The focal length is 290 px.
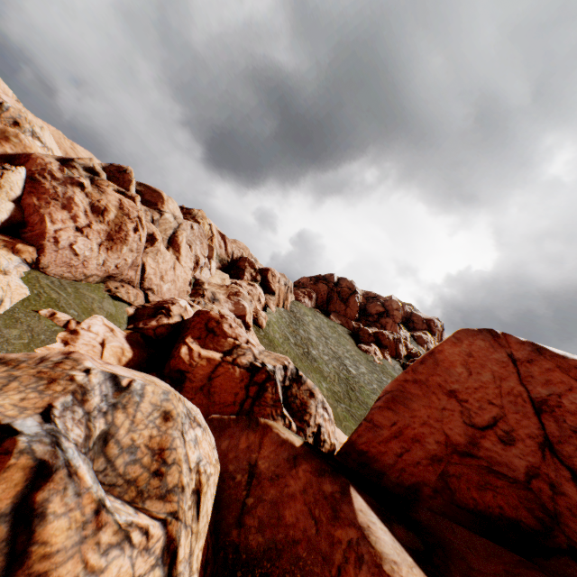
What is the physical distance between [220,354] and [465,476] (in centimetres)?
1354

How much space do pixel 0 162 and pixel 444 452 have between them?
28927mm

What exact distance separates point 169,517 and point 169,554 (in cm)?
67

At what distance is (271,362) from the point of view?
56.2ft

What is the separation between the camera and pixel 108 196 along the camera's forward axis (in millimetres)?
18844

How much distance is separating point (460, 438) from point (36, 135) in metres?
84.4

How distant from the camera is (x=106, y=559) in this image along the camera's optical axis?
5211 millimetres

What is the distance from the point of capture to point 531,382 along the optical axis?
15.8m

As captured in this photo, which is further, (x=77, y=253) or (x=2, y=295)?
(x=77, y=253)

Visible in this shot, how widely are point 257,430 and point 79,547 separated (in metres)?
7.82

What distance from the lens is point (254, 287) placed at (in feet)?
141

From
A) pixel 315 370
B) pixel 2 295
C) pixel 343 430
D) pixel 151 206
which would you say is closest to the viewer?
pixel 2 295

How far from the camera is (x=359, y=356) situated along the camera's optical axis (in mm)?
53656

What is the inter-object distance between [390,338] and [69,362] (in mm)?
63552

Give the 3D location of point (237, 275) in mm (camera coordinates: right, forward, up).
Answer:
(-7934, 44938, 2036)

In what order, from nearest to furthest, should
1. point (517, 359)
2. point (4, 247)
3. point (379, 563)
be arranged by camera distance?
1. point (379, 563)
2. point (4, 247)
3. point (517, 359)

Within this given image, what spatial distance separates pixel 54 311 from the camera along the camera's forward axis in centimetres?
1316

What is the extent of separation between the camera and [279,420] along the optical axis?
14867 millimetres

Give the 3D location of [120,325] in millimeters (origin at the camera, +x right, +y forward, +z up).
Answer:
(-9425, 16172, -2047)

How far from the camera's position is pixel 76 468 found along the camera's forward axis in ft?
17.6

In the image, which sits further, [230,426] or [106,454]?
[230,426]

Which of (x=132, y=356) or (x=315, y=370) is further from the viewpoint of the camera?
(x=315, y=370)

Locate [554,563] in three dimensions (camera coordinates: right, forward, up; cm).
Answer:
(1086, 1176, -1119)
